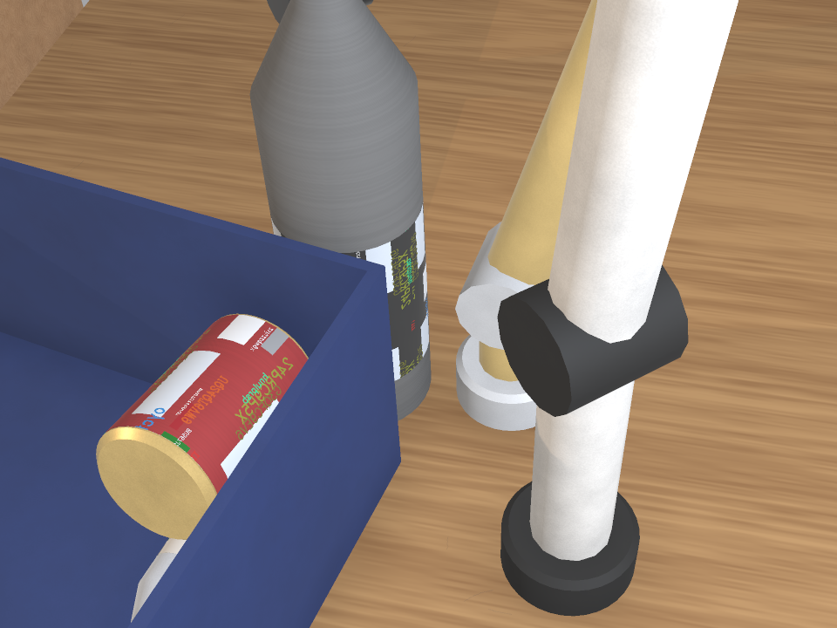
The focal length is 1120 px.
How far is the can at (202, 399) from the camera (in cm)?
58.8
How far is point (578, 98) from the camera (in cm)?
54.0
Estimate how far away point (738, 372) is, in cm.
74.7
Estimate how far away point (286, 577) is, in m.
0.575
